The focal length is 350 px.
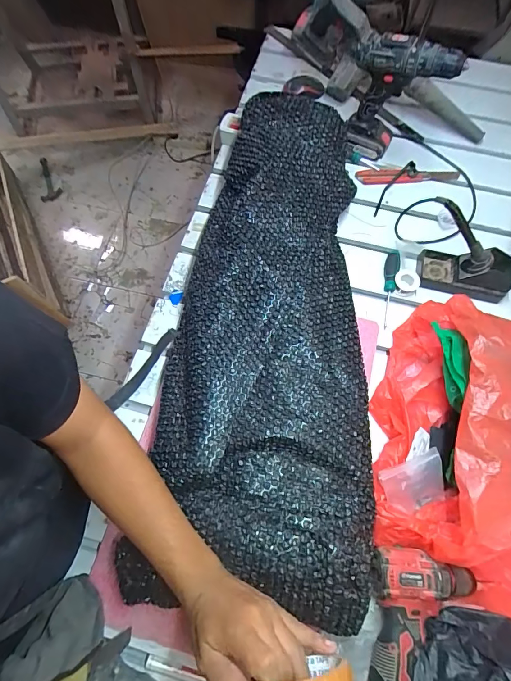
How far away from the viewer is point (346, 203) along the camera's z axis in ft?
2.188

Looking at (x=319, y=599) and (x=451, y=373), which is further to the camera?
(x=451, y=373)

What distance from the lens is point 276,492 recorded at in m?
0.477

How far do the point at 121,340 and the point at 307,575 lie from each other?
49.70 inches

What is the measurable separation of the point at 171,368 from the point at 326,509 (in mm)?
303

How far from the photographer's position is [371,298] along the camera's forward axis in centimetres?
67.4

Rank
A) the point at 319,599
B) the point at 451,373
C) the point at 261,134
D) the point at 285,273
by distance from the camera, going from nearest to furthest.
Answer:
1. the point at 319,599
2. the point at 451,373
3. the point at 285,273
4. the point at 261,134

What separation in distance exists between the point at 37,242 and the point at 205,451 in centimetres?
148.4

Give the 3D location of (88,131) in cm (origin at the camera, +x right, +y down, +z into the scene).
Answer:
(-85.5, -106.7, 181.0)

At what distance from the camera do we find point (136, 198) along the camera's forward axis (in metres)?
1.693

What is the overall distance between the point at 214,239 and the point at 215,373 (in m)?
0.246

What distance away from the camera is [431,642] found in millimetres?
446

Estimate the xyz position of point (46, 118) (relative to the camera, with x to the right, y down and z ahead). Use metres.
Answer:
(-1.121, -1.191, 1.901)

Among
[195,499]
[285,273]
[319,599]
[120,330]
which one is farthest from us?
[120,330]

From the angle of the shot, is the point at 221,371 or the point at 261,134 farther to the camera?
the point at 261,134

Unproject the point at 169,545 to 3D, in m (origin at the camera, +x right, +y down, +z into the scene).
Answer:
(-0.095, 0.226, 0.390)

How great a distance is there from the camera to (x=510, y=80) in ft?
2.597

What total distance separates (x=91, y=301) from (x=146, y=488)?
4.283 ft

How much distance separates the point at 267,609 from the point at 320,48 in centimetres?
107.1

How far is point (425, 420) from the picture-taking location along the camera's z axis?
577mm

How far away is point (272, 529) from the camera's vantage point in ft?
1.374

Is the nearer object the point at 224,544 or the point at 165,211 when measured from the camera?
the point at 224,544

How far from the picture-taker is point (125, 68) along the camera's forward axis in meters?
1.745
